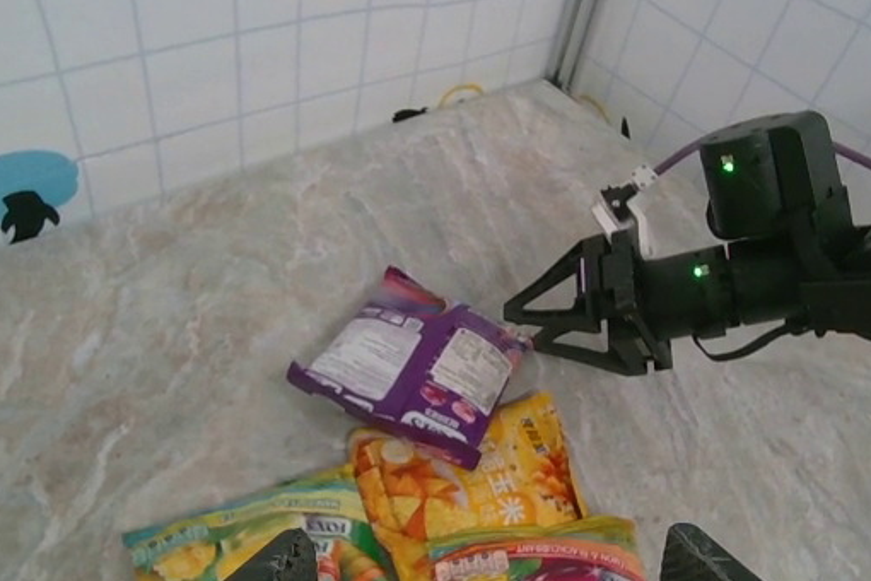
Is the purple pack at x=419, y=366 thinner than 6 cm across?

Nope.

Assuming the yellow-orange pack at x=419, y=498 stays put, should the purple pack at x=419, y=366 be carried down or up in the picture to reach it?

Down.

